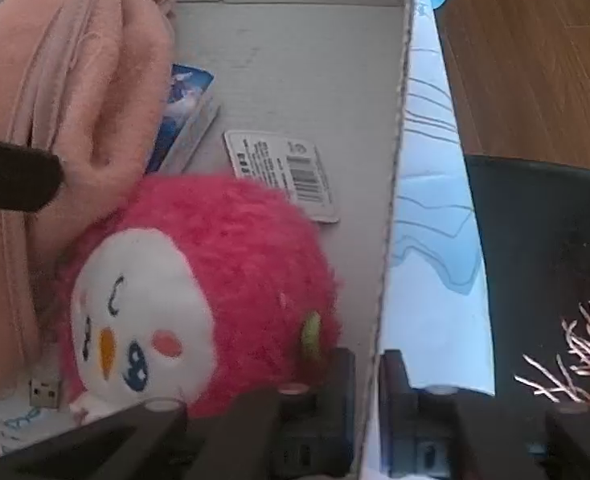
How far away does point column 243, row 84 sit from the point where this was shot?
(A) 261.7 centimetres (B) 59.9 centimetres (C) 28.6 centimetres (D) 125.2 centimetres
(C) 28.6 centimetres
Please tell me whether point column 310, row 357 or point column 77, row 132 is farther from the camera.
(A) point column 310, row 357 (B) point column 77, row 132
(B) point column 77, row 132
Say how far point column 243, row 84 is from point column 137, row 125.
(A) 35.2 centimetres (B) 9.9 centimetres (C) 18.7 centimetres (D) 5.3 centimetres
(B) 9.9 centimetres
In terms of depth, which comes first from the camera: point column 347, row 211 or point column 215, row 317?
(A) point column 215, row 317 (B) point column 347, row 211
(A) point column 215, row 317
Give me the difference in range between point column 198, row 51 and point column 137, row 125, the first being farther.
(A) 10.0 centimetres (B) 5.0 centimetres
(A) 10.0 centimetres
